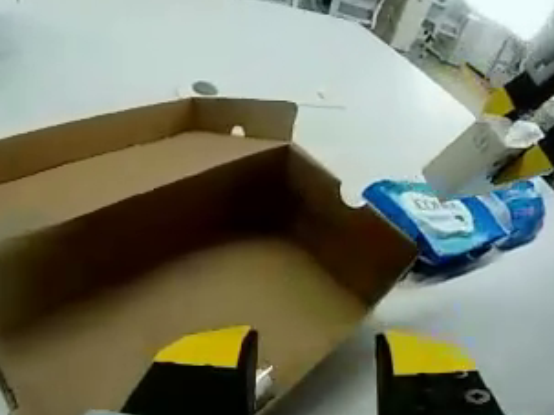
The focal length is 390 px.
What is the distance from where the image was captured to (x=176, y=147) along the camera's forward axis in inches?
14.45

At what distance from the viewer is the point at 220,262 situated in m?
0.337

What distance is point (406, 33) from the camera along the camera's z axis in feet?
11.533

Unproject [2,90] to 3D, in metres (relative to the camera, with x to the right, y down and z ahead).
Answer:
(-0.375, -0.138, 0.404)

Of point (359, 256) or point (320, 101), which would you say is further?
point (320, 101)

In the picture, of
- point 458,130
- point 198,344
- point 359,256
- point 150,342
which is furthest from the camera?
point 458,130

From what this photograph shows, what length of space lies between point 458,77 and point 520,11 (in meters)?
1.290

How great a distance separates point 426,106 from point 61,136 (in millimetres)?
732

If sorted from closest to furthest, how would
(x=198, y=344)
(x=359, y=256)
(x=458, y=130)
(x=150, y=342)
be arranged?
(x=198, y=344), (x=150, y=342), (x=359, y=256), (x=458, y=130)

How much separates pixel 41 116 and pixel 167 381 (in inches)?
17.13

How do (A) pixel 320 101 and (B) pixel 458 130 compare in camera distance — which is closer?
(A) pixel 320 101

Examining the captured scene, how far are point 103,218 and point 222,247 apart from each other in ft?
0.438

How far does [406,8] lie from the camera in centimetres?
325.8

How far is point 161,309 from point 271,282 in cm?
10.1

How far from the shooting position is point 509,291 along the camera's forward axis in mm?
418

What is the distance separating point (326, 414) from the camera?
0.864ft

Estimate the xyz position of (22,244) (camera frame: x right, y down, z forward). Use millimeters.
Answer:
(-153, 27, 195)

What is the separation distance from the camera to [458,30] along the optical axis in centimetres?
375.2

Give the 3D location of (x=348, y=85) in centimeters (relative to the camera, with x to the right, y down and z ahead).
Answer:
(14.1, -24.3, 73.3)

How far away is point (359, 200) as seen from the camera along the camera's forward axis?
46.7 centimetres

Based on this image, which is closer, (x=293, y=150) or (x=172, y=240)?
(x=172, y=240)

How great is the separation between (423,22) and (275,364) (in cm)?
434.5

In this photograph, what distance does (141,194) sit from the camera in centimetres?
25.0
